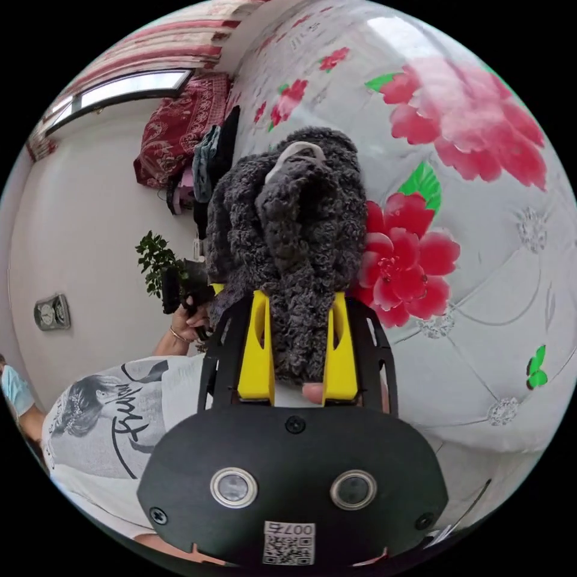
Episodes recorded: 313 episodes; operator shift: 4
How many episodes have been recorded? 313 episodes
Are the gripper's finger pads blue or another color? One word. Yellow
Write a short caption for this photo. A gripper holds a fuzzy dark gray cloth over a glossy surface printed with red flowers.
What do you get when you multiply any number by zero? Multiplying any number by zero always gives zero.
How far from the camera would you say the plant near x=158, y=258 is (cm)? Roughly is fine. Just the number. 76
How long would a straight line from the plant near x=158, y=258 to pixel x=144, y=327 be (cm)? Roughly is fine. Just the number. 69
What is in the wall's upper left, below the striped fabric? A window
